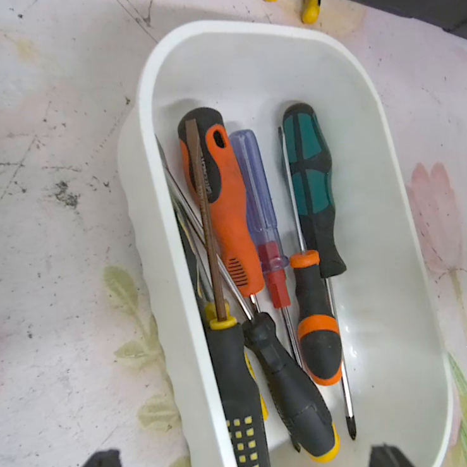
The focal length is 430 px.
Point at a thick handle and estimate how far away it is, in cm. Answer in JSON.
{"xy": [297, 399], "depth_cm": 23.8}
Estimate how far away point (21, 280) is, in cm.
19.6
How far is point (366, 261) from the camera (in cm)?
29.1
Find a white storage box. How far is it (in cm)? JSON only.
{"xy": [234, 67], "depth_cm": 24.3}
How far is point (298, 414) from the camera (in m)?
0.237
